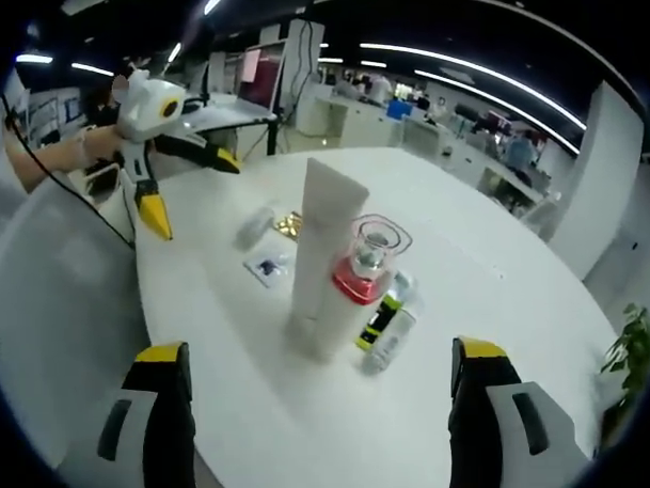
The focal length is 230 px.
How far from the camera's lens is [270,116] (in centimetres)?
56.5

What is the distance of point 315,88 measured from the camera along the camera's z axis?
3.001 metres

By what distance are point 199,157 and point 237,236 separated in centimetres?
14.9

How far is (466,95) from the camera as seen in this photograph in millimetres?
3393

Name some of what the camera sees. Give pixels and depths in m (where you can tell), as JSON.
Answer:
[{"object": "small white bottle", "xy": [255, 227], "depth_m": 0.346}, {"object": "green label", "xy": [381, 317], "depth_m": 0.283}, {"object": "gold sachet", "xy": [292, 224], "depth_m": 0.407}, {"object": "tall white tube", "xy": [322, 254], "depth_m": 0.182}, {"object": "clear sachet", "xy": [266, 266]}, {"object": "red collar", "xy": [357, 292], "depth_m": 0.151}]

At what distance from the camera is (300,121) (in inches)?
133.11

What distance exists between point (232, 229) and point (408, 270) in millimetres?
312

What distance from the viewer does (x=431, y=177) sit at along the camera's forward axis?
31.48 inches

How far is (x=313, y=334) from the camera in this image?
241 mm

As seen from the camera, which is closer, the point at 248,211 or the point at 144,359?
the point at 144,359

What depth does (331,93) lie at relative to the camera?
2.988 meters

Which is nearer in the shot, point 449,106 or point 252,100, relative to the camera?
point 252,100

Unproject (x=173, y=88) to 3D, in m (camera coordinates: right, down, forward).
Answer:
(-0.169, -0.176, 0.165)

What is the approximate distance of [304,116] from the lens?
10.709 ft

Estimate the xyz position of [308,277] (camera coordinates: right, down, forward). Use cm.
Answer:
(-1.5, 3.0, 20.6)

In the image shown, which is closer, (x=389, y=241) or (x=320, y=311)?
(x=389, y=241)

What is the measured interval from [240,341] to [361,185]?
0.209 meters

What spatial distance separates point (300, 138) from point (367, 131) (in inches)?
48.31
